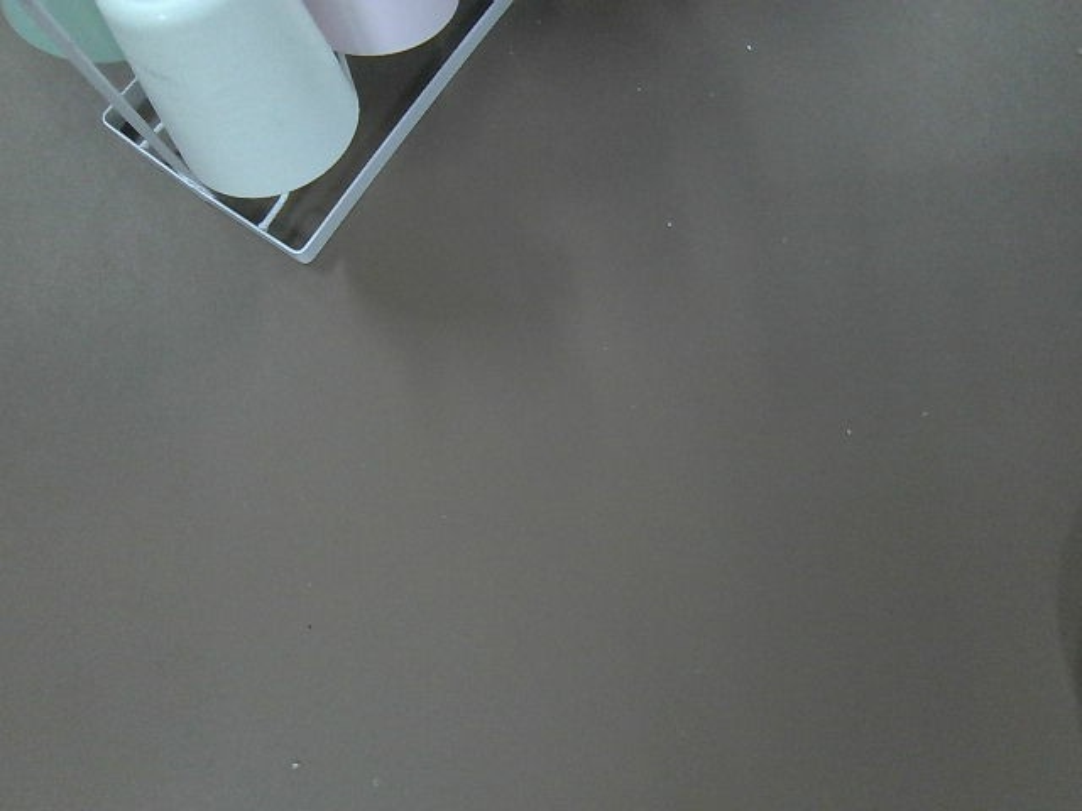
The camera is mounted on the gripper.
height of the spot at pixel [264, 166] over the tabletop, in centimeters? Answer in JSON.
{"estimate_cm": 10.1}
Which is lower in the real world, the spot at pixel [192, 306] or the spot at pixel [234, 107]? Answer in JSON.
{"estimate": "spot at pixel [192, 306]"}
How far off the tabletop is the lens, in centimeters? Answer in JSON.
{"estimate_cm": 39.3}
